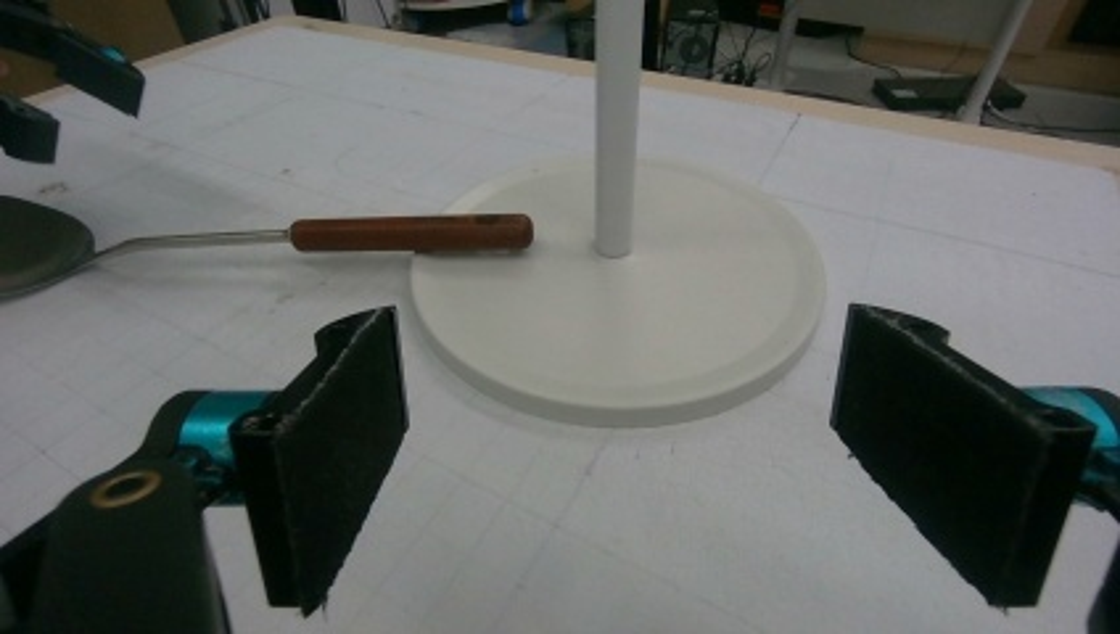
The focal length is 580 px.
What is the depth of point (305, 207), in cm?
36.3
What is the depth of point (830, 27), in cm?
250.4
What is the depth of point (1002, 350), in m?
0.26
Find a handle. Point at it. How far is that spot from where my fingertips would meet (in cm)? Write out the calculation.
Where the fingertips would meet: pixel (605, 349), depth ≈ 11.2 cm
Handle: pixel (484, 231), depth ≈ 28.9 cm
Ahead = object depth - fingertip depth = 28.9 - 11.2 = 17.7 cm
Right of the fingertips ≈ -4.6 cm
Down from the fingertips ≈ -4.9 cm
Total distance = √(ahead² + right² + down²) = √(17.7² + (-4.6)² + (-4.9)²) = 18.9 cm
